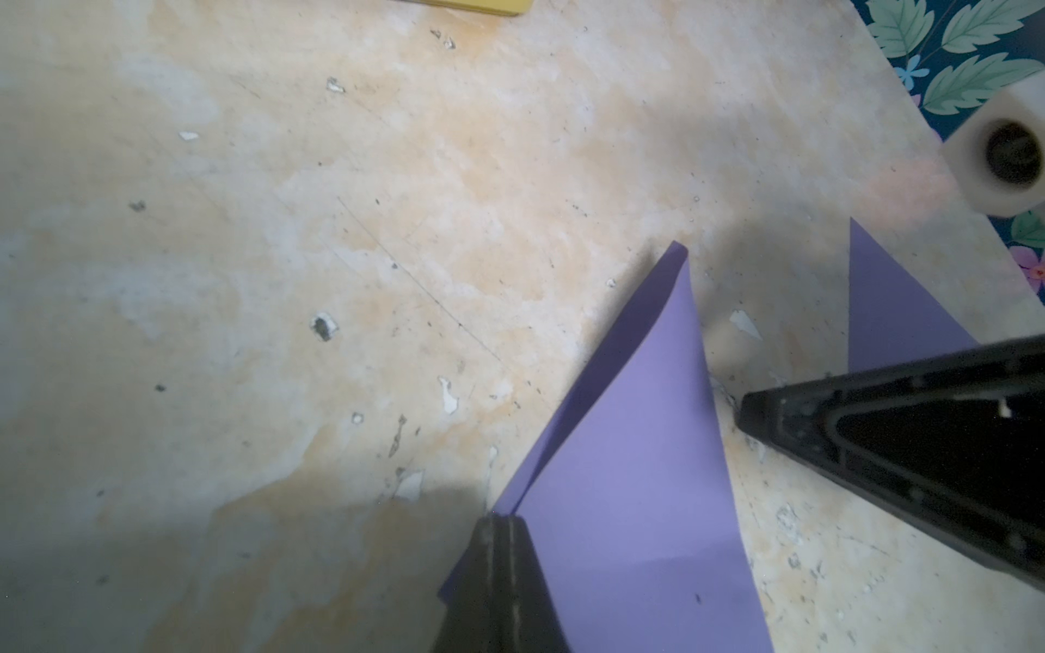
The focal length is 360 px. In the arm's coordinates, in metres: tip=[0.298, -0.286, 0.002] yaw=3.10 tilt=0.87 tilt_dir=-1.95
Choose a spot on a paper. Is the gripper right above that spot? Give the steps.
Paper: pixel (626, 506)
Where the gripper would land: (507, 534)
Gap right in the image ≈ 0.033 m
Gap up in the image ≈ 0.005 m
Image right, in the arm's axes = (cos(yaw), sin(yaw)) = (cos(3.10), sin(3.10)) = (-0.999, 0.042)
Image up, in the arm's axes = (-sin(yaw), cos(yaw)) = (-0.042, -0.999)
Move = gap right × image right + gap up × image up = 0.033 × (-0.999, 0.042) + 0.005 × (-0.042, -0.999) = (-0.033, -0.004) m
Target = tip + move = (0.298, -0.286) + (-0.033, -0.004) = (0.265, -0.290) m
Distance to move = √((-0.033)² + (-0.004)²) = 0.033 m
Lined up (within 0.02 m)? 0.033 ≥ 0.02, so no
